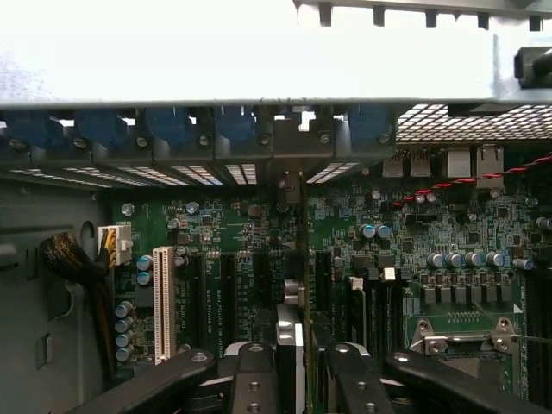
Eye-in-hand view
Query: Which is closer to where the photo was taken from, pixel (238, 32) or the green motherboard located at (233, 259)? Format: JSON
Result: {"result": "pixel (238, 32)"}
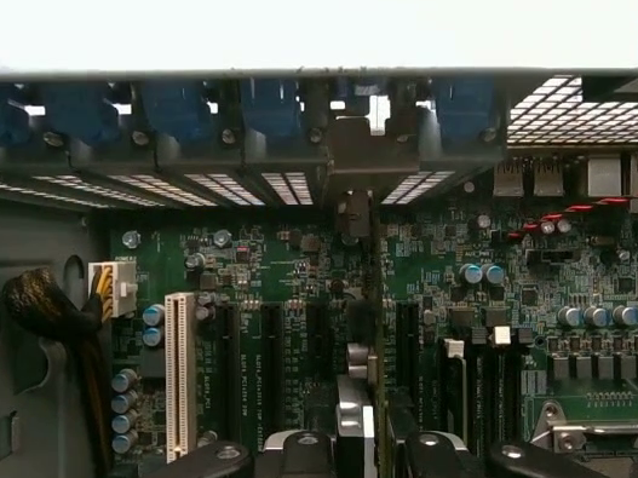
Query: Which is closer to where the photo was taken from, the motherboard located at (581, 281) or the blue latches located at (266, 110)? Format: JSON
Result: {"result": "blue latches"}
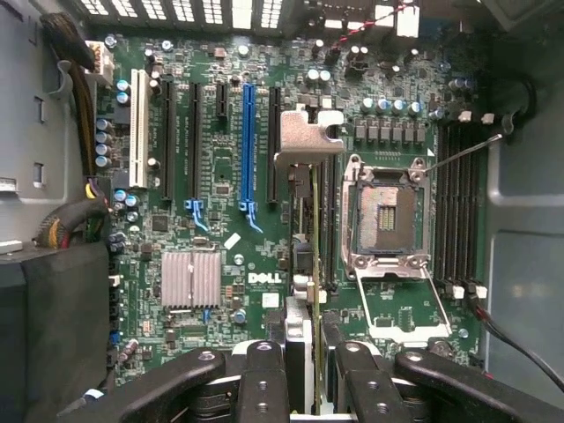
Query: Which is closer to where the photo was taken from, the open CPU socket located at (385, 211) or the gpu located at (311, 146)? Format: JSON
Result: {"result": "gpu"}
